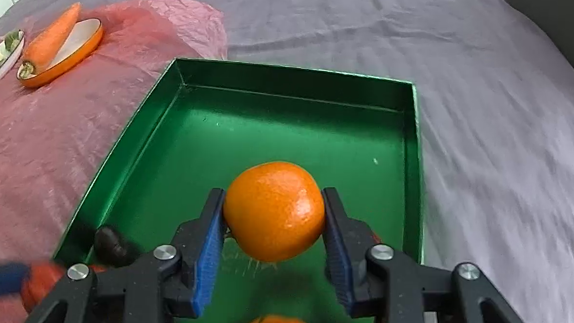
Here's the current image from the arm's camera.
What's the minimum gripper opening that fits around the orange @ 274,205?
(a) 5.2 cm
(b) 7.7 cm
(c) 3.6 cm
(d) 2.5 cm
c
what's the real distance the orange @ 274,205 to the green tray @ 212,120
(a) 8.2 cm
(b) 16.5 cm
b
